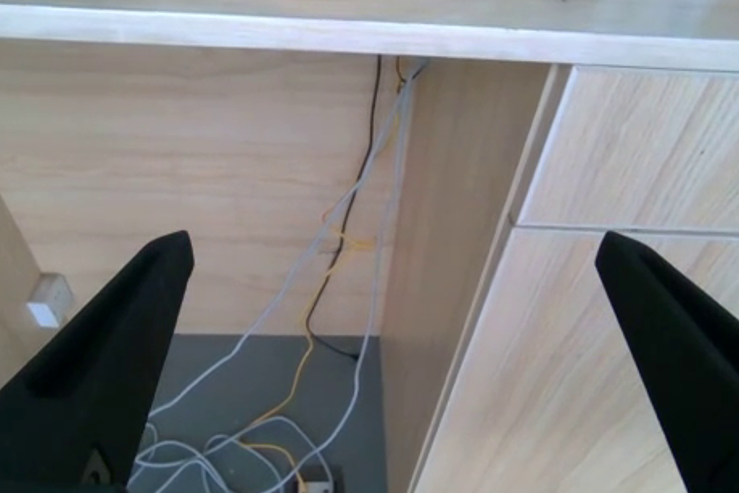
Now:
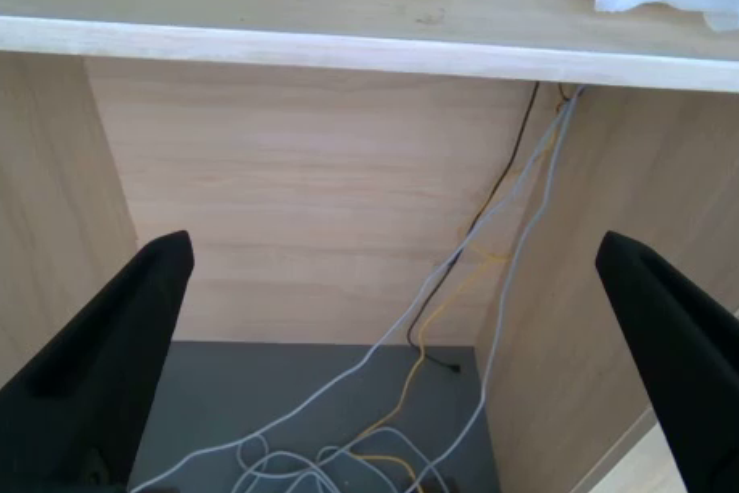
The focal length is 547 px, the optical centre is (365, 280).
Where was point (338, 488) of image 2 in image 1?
[222, 477]
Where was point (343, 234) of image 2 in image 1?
[222, 222]
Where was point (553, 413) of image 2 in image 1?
[407, 399]
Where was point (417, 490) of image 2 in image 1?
[297, 478]
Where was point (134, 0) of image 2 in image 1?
out of view
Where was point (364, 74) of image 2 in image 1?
[206, 59]
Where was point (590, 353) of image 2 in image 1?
[422, 337]
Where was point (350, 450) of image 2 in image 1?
[239, 439]
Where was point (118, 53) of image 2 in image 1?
out of view
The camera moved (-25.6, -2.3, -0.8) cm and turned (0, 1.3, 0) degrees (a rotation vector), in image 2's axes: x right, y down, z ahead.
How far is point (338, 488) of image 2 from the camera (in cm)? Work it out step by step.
In image 1: (222, 477)
Lens distortion: small
Corrected for the turn = (222, 477) rotated by (0, -1.3, 0) degrees = (209, 478)
Disparity in x = 209 - 338 = -129 px
Pixels from centre = 209 - 365 = -156 px
Depth = (focal length * move right - pixels from centre * move ahead) / disparity = (547 * (-25.6) - (-156) * (-0.8)) / (-129) = (-14003.2 - 124.8) / (-129) = -14128 / (-129) = 109.5 cm
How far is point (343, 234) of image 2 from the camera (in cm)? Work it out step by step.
In image 1: (222, 222)
Lens distortion: small
Corrected for the turn = (222, 222) rotated by (0, -1.3, 0) degrees = (209, 222)
Disparity in x = 209 - 343 = -134 px
Pixels from centre = 209 - 365 = -156 px
Depth = (focal length * move right - pixels from centre * move ahead) / disparity = (547 * (-25.6) - (-156) * (-0.8)) / (-134) = (-14003.2 - 124.8) / (-134) = -14128 / (-134) = 105.4 cm
